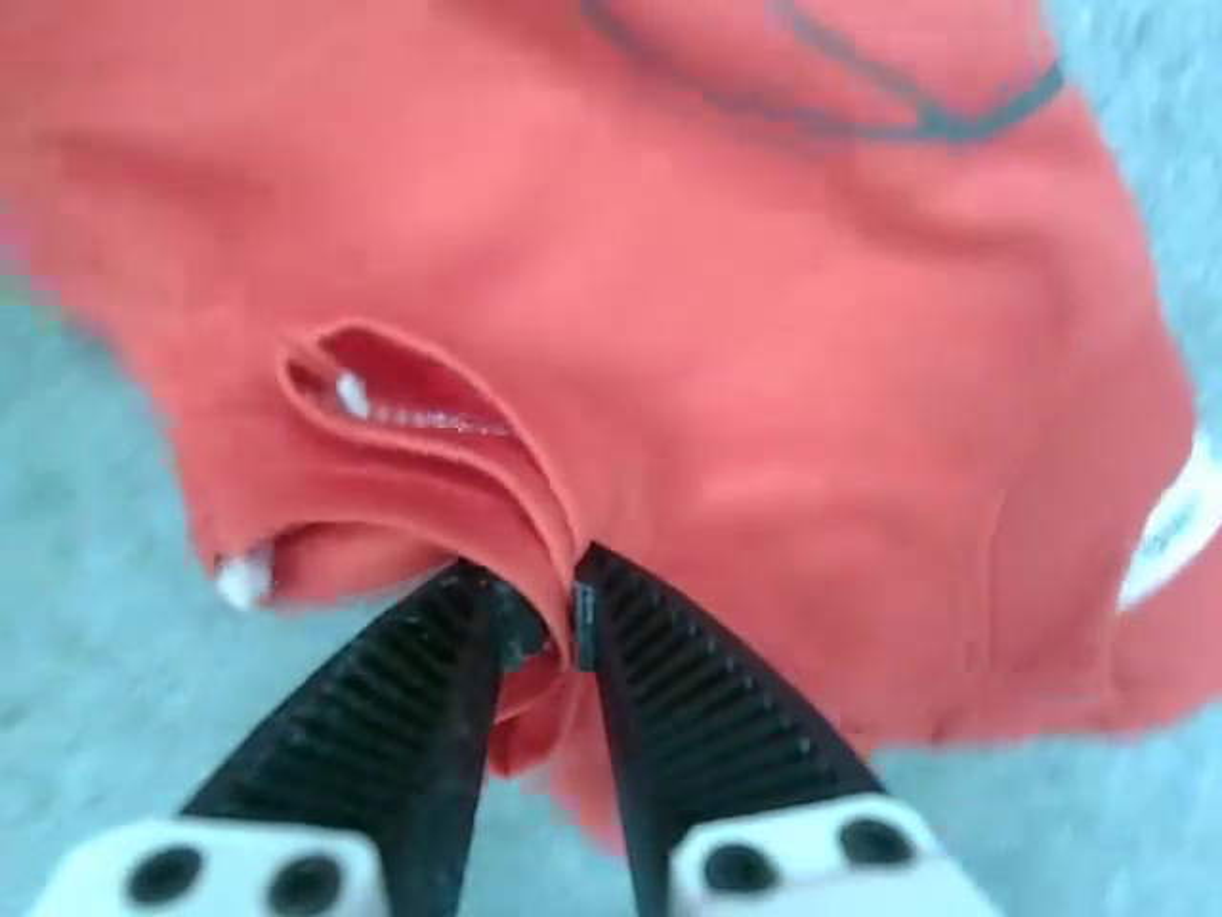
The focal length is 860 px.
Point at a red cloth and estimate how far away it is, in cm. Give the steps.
Pixel: (787, 277)
Edge pixels: (165, 414), (1192, 414)
Size in pixels = 1192 - 165 = 1027 px
Physical size ~ 18.0 cm
Distance from the camera = focal length * physical size / size in pixels = 860 * 18.0 / 1027 = 15.1 cm
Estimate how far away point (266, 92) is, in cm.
13.0
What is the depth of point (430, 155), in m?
0.135
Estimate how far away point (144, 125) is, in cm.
13.0
